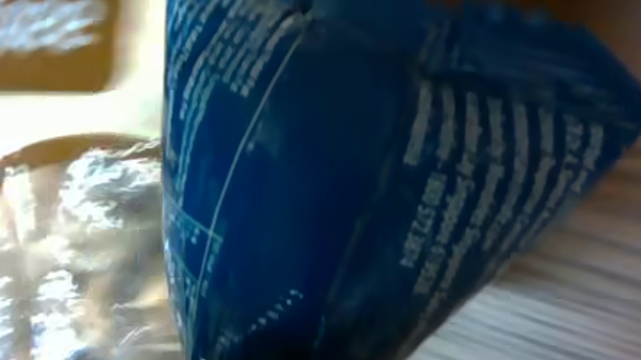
In camera coordinates, the surface at 390,314 has a depth of 6.9 centimeters.
In camera coordinates, the surface at 322,86 has a depth of 6.6 centimeters.
In camera coordinates, the surface at 490,145 has a depth of 6.7 centimeters.
In camera coordinates, the surface at 431,211 has a depth of 6.7 centimeters.
In camera coordinates, the surface at 559,248 has a depth of 9.0 centimeters.
